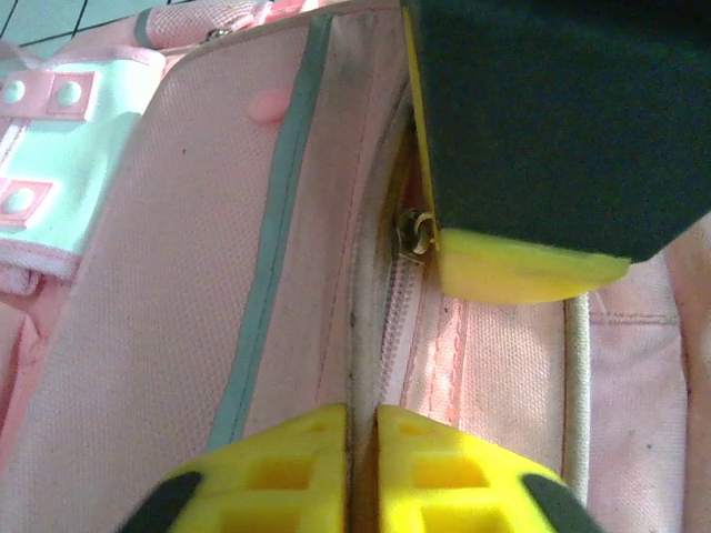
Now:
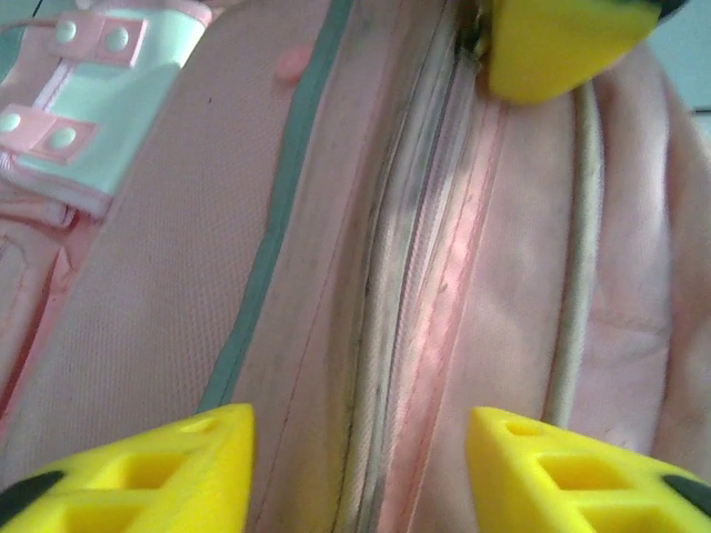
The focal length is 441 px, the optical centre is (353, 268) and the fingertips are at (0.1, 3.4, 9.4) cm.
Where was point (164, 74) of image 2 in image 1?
[123, 123]
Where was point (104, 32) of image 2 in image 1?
[55, 88]
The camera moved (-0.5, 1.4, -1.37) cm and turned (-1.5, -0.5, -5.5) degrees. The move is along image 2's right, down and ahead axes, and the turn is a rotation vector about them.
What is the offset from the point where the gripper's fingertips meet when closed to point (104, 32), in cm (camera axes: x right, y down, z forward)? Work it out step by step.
Same point in image 1: (55, 88)
Lens distortion: small
With the camera's turn undone = (55, 88) rotated by (1.5, 0.5, 5.5) degrees = (76, 48)
Parallax in x = 76 - 104 = -28 px
Pixels from centre = 76 - 353 = -277 px
Depth = (focal length * move right - pixels from centre * move ahead) / parallax = (441 * (-0.5) - (-277) * (-1.37)) / (-28) = (-220.5 - 379.49) / (-28) = -599.99 / (-28) = 21.4 cm
Right of the camera: about -12.2 cm
Down from the camera: about -11.6 cm
From the fingertips = (right, down, depth) - fingertips = (-12.2, -11.6, 21.4) - (0.1, 3.4, 9.4) = (-12.3, -15.0, 12.0) cm
Would closing now pinch that exact spot? no
